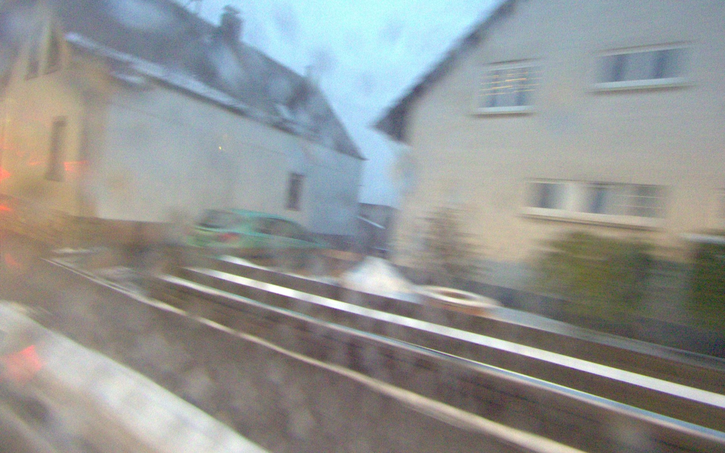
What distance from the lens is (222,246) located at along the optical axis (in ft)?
24.5

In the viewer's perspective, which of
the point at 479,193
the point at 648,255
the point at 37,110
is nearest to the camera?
the point at 648,255

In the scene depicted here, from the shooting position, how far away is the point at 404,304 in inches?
266

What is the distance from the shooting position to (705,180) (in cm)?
691

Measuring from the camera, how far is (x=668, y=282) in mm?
7138

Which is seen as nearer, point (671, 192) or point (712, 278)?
point (712, 278)

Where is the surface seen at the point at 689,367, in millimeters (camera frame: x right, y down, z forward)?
(4608, 1779, 5282)

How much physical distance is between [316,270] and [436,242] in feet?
9.14

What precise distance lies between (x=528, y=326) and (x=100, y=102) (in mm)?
10902

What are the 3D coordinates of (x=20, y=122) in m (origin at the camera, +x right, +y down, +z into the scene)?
(-11.45, -3.66, 12.40)

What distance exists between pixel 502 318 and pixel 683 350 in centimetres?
312

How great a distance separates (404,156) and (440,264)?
3.70 metres

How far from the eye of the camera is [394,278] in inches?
345

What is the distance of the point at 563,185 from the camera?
8257 mm

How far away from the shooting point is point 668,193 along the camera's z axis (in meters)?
7.20

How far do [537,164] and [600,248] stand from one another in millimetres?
3078

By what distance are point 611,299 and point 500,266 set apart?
3211 millimetres

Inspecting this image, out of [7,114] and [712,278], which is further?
[7,114]

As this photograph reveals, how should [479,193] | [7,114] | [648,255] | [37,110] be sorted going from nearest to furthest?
[648,255], [479,193], [37,110], [7,114]

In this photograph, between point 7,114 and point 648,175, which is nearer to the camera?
point 648,175

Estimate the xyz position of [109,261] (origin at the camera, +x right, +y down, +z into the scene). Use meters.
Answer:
(-5.78, 0.55, 8.44)

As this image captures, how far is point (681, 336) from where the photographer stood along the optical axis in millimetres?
6966

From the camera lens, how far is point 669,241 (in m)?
7.16
